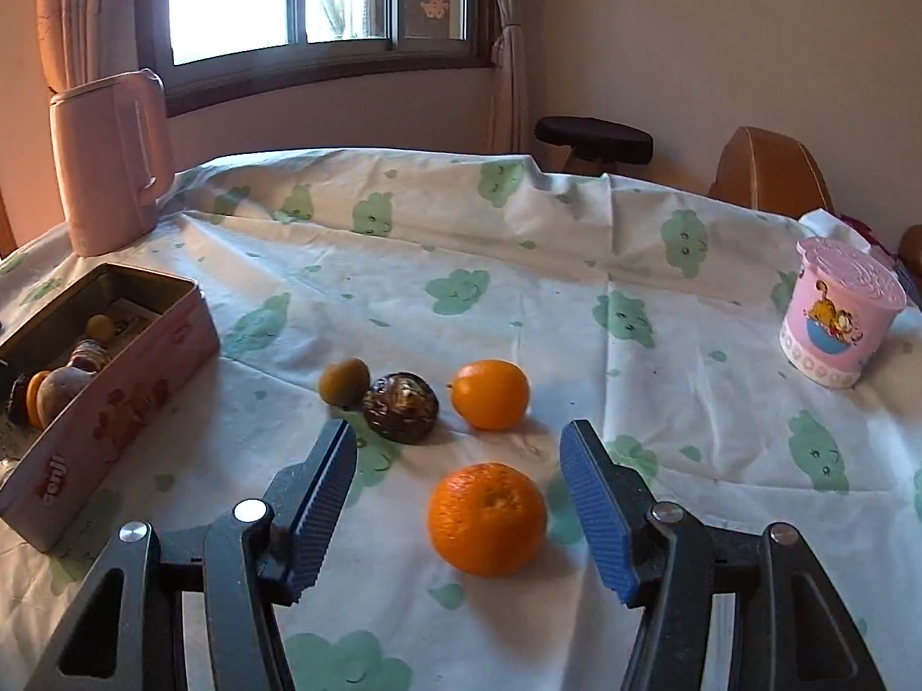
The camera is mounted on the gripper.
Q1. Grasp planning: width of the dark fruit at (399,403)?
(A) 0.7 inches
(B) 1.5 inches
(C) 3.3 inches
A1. (B)

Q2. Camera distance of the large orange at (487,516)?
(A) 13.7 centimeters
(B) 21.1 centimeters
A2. (A)

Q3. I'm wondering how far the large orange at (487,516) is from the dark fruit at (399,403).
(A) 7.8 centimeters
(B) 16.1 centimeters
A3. (A)

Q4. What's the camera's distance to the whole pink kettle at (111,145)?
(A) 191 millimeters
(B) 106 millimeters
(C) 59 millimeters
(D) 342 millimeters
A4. (D)

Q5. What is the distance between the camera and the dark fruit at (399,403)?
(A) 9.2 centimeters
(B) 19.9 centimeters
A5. (B)

